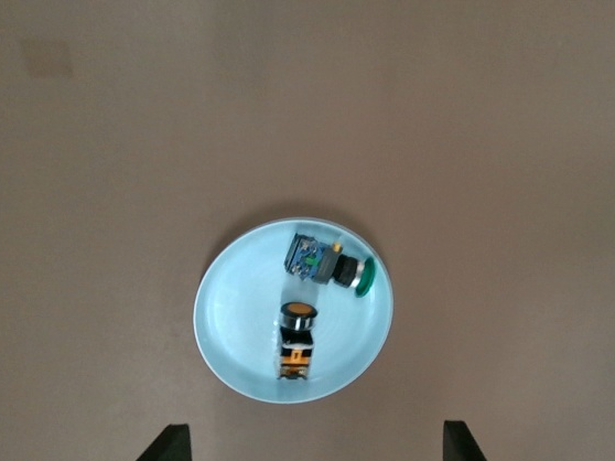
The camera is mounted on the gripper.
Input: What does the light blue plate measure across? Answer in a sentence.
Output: To fit around the light blue plate, the fingers should spread 18.4 centimetres.
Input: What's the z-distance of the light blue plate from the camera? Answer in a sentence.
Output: The z-distance from the camera to the light blue plate is 39.3 centimetres.
